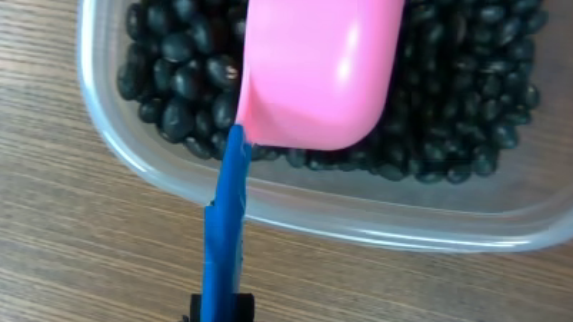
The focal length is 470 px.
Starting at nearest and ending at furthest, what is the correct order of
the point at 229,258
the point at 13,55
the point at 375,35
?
the point at 229,258 < the point at 375,35 < the point at 13,55

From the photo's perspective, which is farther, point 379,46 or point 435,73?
point 435,73

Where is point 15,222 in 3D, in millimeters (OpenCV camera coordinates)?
(-125, 28, 198)

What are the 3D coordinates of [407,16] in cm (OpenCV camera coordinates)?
(4.3, -5.2, 17.8)

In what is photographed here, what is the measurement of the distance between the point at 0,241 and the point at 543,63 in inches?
9.82

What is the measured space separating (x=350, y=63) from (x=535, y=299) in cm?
16.1

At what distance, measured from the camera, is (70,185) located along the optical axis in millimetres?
198

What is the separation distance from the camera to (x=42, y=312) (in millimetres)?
204

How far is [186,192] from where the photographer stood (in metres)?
0.133

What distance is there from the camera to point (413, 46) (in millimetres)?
179

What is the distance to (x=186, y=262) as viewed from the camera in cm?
20.6

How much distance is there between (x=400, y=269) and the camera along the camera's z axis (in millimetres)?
213

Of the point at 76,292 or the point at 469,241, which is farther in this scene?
the point at 76,292

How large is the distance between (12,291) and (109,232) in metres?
0.057

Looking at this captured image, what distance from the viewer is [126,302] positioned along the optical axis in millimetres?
206

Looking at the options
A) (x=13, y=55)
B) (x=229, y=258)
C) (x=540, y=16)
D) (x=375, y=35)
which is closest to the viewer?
(x=229, y=258)

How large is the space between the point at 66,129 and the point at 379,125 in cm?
13.2

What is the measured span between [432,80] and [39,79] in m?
0.161

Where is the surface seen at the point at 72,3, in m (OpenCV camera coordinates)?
(-0.091, -0.067, 0.189)

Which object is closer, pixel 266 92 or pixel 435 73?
pixel 266 92

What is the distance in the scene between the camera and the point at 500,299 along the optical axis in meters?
0.218

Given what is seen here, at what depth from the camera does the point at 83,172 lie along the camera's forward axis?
0.649 feet

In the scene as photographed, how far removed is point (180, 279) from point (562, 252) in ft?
0.553
